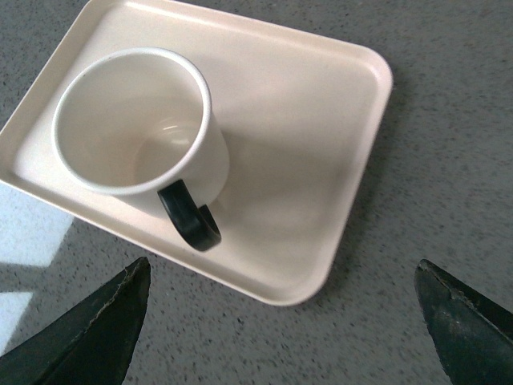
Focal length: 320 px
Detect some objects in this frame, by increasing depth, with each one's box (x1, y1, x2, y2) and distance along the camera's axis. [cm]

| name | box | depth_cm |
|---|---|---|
| white mug | [52, 47, 229, 251] | 24.5 |
| white tray | [0, 0, 392, 306] | 26.9 |

